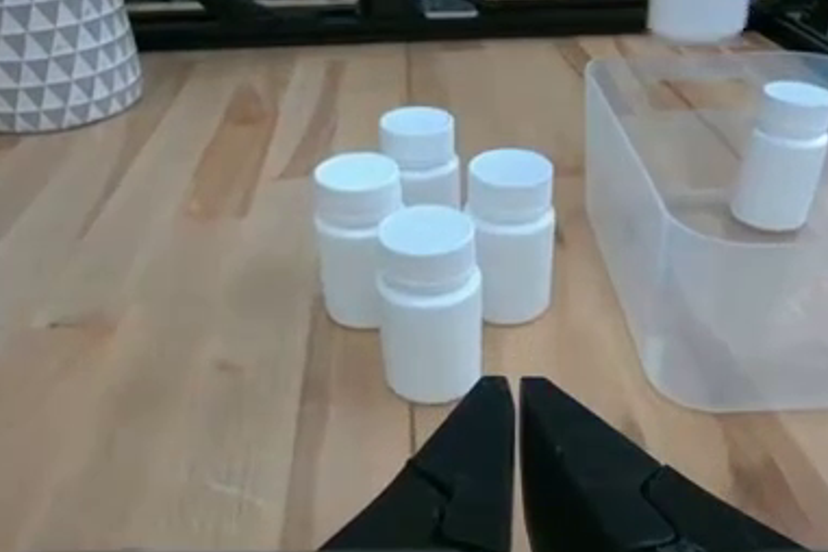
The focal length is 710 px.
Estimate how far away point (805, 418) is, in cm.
27.3
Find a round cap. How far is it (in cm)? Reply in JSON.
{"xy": [357, 177], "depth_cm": 29.1}
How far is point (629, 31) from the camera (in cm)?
71.9
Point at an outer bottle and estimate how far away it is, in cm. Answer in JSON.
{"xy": [511, 170], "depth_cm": 29.4}
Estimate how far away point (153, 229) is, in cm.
40.0
